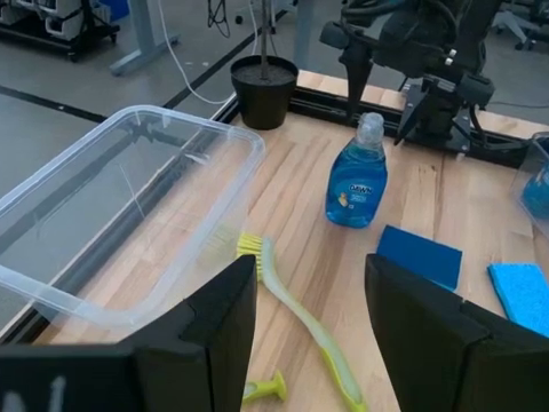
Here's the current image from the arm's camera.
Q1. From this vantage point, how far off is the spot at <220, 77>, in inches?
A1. 103.9 in, roughly.

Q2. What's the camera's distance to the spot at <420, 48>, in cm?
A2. Approximately 33.8 cm.

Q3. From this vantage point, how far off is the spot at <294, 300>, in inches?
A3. It's roughly 16.5 in from the lens.

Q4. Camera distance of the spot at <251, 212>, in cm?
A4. 53.8 cm.

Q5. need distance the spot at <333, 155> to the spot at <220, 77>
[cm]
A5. Roughly 221.2 cm.

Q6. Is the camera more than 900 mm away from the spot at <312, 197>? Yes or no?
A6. no

